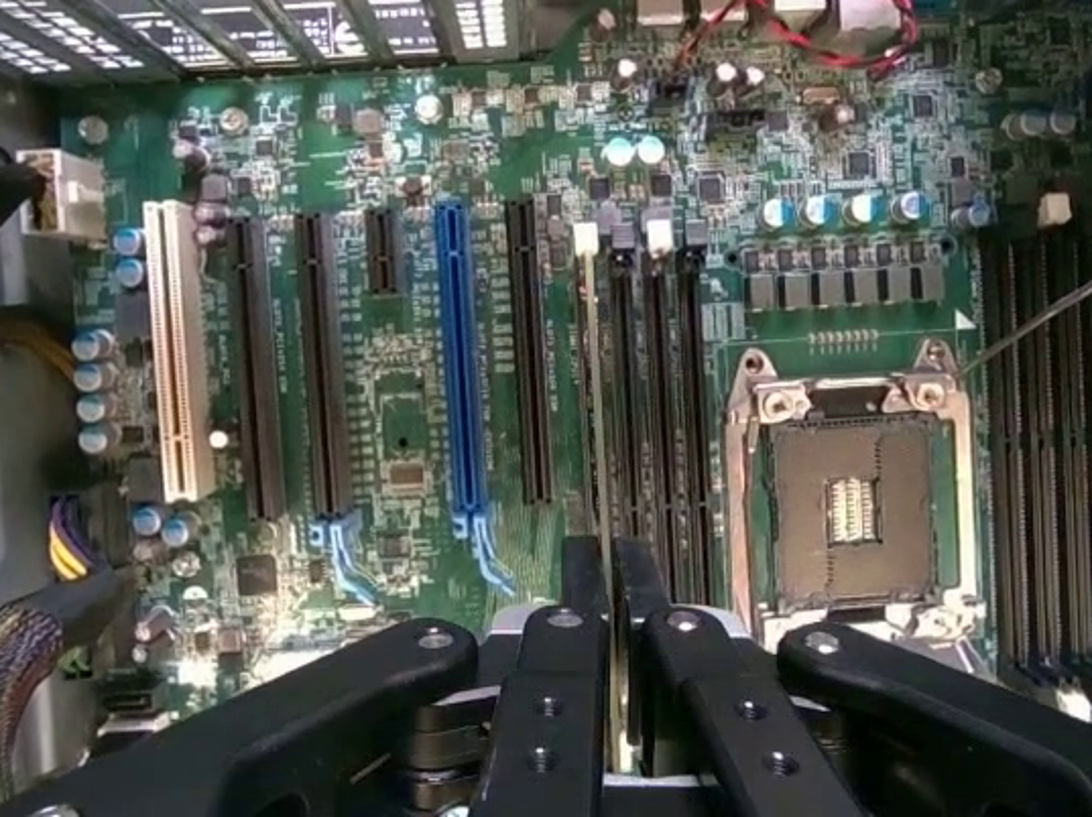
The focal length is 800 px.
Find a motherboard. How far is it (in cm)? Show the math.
Position in the image: (426, 324)
Edges: (79, 371), (983, 305)
Span in the image = √((983 − 79)² + (371 − 305)²) = 906 px
Real span ≈ 27.4 cm
Distance from the camera = focal length × real span ÷ span in the image = 800 × 27.4 ÷ 906 = 24.2 cm
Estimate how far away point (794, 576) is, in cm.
24.6
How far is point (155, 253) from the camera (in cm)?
22.7
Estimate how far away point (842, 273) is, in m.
0.242
